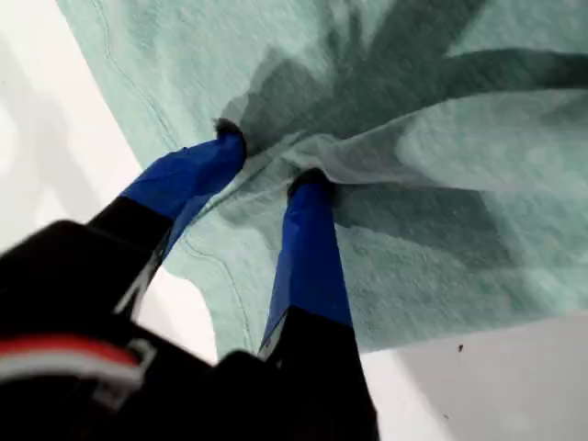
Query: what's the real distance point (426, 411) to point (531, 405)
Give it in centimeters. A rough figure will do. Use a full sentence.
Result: Point (426, 411) and point (531, 405) sit about 4 cm from each other.
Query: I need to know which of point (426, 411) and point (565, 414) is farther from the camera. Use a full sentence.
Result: Depth comparison of point (426, 411) and point (565, 414): the farther is point (426, 411).
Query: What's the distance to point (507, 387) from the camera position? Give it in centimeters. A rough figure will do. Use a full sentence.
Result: Point (507, 387) appears at a camera distance of 16 cm.
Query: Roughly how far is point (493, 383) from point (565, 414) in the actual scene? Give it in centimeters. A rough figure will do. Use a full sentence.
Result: Measured in 3D, the distance from point (493, 383) to point (565, 414) is 2 cm.
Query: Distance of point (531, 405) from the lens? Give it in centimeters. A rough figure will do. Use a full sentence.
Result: The camera is separated from point (531, 405) by 16 cm.
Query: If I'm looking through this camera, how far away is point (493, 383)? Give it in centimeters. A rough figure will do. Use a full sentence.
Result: The picture puts point (493, 383) at a depth of 17 cm.
